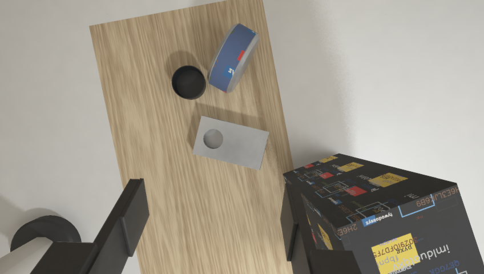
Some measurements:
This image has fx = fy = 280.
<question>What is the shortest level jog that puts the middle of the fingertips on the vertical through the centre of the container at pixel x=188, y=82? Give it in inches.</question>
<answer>around 4.4 in</answer>
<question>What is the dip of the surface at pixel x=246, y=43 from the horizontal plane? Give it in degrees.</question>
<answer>around 22 deg</answer>
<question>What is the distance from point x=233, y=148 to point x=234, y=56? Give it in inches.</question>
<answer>around 5.0 in</answer>
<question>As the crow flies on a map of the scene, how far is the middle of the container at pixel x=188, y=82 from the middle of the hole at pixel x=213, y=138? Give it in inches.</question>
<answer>around 3.3 in</answer>
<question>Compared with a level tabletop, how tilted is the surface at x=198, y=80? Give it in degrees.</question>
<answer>around 0 deg</answer>
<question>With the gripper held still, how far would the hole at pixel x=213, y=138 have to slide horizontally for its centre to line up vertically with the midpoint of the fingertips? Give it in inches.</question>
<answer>around 1.2 in</answer>
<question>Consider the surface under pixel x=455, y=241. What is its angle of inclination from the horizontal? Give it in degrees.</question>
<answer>around 0 deg</answer>
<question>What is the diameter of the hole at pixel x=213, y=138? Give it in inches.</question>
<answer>around 1.1 in</answer>
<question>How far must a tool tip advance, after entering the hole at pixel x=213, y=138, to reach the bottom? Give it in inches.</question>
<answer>around 0.9 in</answer>
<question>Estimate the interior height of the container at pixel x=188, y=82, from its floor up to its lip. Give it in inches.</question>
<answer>around 0.9 in</answer>
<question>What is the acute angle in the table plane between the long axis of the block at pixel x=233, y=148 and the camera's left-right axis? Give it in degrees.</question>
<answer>around 14 deg</answer>
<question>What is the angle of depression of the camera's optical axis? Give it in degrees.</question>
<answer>around 88 deg</answer>
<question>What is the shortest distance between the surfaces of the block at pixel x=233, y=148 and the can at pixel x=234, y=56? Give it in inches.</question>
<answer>around 1.5 in</answer>
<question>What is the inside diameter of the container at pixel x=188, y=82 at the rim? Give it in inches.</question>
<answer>around 1.7 in</answer>
